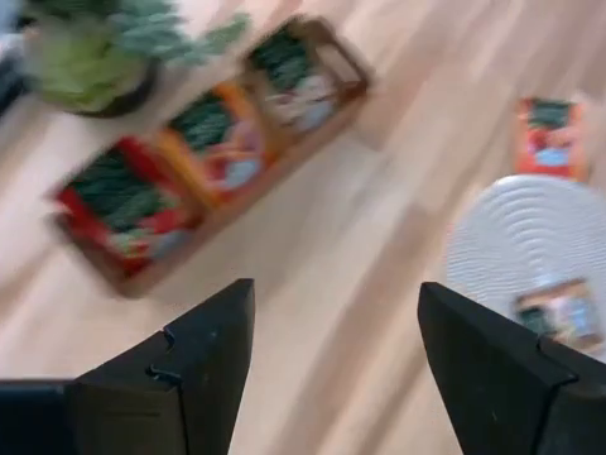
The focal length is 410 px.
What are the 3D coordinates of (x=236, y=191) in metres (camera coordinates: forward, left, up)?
(0.306, 0.049, 0.027)

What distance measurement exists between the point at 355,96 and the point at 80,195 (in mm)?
211

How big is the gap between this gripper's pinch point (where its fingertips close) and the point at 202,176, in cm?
21.1

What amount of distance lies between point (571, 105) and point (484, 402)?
0.43 meters

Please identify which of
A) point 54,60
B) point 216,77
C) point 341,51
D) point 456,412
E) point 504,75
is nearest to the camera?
point 456,412

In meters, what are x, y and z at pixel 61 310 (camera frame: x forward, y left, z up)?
(0.317, 0.187, -0.064)

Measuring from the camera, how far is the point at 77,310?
318mm

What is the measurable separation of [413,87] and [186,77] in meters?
0.20

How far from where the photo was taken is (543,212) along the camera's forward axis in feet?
1.24

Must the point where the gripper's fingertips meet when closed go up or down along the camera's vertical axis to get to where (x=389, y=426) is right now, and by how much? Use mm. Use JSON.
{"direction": "down", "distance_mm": 147}

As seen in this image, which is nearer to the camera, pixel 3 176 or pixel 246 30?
pixel 3 176

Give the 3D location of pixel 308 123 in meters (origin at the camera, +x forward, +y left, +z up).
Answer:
(0.318, -0.005, 0.081)

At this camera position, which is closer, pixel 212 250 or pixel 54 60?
pixel 54 60

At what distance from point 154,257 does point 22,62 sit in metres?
0.16

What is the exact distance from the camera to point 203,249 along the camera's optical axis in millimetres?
336

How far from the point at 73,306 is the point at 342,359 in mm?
219

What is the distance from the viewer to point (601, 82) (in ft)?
1.34

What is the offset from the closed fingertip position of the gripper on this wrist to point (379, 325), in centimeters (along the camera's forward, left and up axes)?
(24.0, -5.4, -6.4)

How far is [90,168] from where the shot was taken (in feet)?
0.87

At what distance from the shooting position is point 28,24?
0.28 metres

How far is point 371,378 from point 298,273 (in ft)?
0.35

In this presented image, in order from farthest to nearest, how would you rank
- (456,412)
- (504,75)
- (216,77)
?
(504,75) → (216,77) → (456,412)

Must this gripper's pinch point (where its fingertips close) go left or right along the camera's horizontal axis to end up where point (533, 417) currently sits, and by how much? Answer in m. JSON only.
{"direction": "right", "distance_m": 0.024}

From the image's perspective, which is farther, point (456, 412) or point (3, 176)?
point (3, 176)

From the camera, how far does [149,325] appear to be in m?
0.32

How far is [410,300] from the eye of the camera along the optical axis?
35.5cm

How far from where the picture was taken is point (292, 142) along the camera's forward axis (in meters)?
0.32
